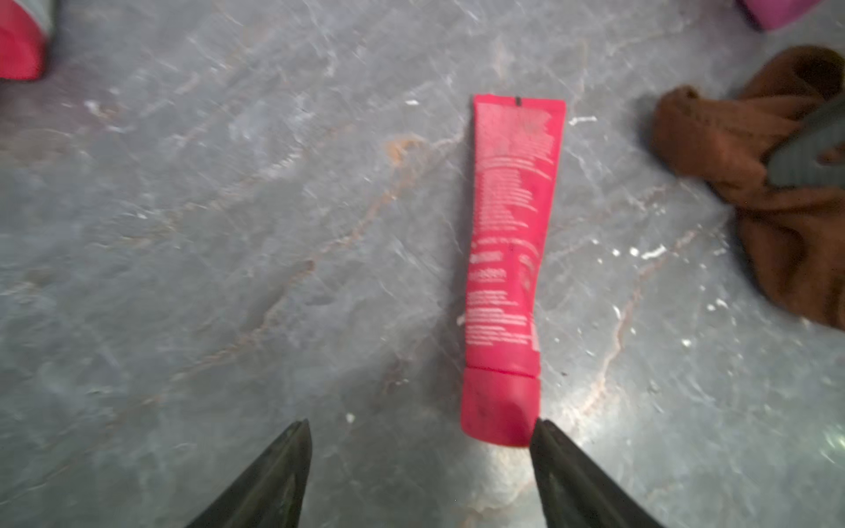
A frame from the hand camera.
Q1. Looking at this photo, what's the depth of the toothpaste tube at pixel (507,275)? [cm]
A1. 11.6 centimetres

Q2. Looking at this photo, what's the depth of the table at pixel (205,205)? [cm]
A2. 13.7 centimetres

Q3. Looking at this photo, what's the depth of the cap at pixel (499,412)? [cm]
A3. 10.2 centimetres

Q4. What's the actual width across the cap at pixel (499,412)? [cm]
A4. 2.7 centimetres

